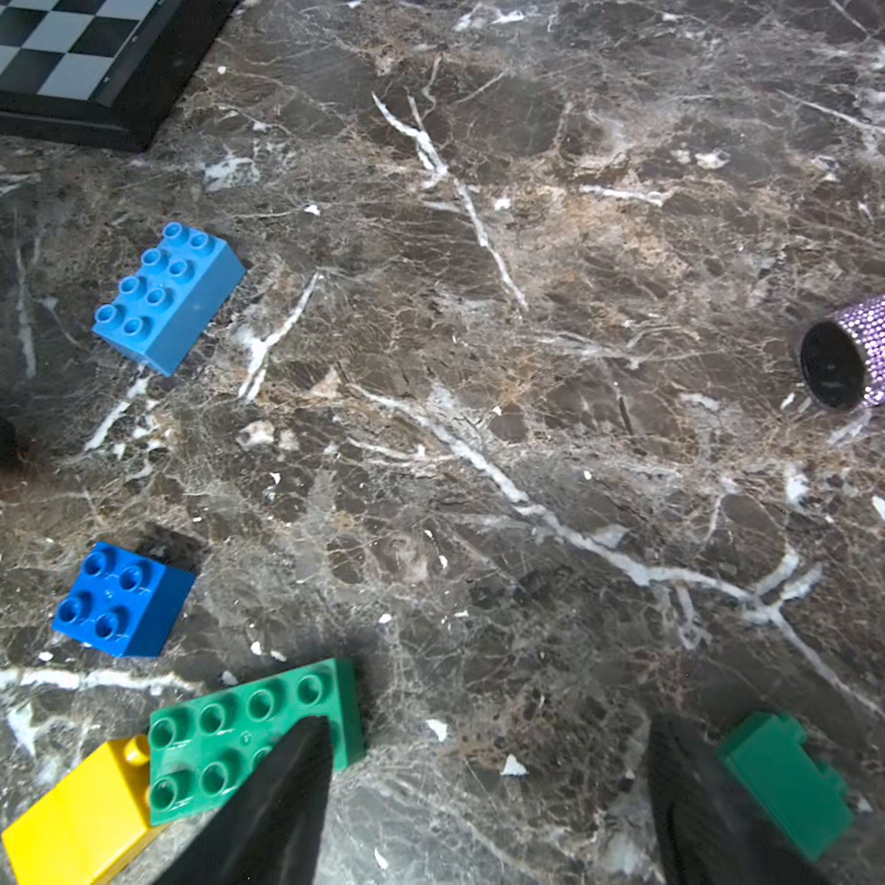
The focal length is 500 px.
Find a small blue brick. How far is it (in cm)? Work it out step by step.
Location: (156, 318)
Endpoints: (125, 355), (211, 236)
Apparent size = √((211 − 125)² + (355 − 236)²) = 147 px
Actual size ≈ 6.4 cm
Distance from the camera = focal length × actual size ÷ apparent size = 500 × 6.4 ÷ 147 = 21.8 cm
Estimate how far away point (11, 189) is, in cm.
29.1
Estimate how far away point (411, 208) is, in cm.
26.2
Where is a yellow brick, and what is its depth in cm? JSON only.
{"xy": [82, 831], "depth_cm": 16.0}
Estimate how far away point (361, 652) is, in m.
0.187
